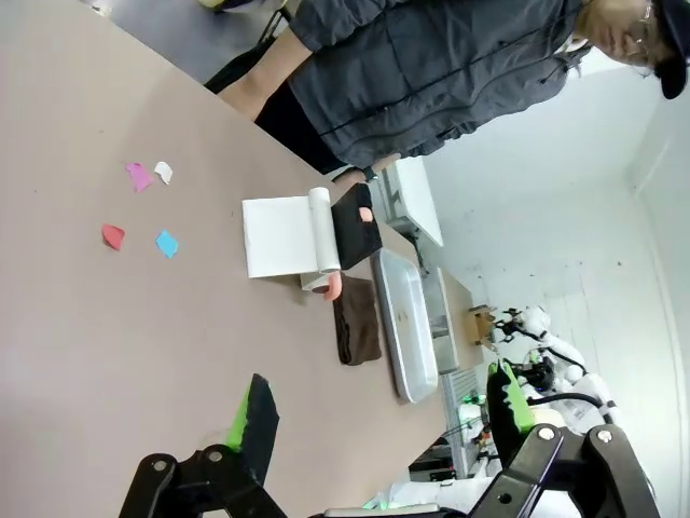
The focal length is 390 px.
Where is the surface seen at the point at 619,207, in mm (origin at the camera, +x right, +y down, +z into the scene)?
(2728, -732, 3306)

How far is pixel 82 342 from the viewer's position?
24.1 centimetres

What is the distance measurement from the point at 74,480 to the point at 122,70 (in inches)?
15.03

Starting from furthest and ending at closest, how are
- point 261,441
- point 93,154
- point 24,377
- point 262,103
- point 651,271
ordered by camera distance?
point 651,271
point 262,103
point 93,154
point 24,377
point 261,441

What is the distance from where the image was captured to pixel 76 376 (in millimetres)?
229

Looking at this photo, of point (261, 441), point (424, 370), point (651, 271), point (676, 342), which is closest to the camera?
point (261, 441)

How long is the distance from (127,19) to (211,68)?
543 millimetres

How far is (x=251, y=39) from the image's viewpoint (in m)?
1.998

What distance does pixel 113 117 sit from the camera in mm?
303

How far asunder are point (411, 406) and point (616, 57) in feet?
2.868

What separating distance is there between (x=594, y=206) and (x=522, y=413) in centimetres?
421.1

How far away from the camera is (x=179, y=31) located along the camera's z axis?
1426 millimetres

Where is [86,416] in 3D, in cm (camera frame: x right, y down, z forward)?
(-19.6, 10.1, 22.8)

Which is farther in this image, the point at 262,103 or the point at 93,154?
the point at 262,103

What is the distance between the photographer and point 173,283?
34.3cm

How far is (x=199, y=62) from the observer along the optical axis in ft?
5.055

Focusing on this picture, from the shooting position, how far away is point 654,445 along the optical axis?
2729 millimetres

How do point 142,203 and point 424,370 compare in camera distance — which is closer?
point 142,203

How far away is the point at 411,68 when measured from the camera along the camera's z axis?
1.986ft

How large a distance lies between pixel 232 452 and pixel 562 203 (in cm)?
425.8

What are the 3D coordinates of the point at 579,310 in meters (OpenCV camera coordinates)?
(2.231, 0.307, 3.396)

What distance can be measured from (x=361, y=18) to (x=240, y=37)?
5.926ft
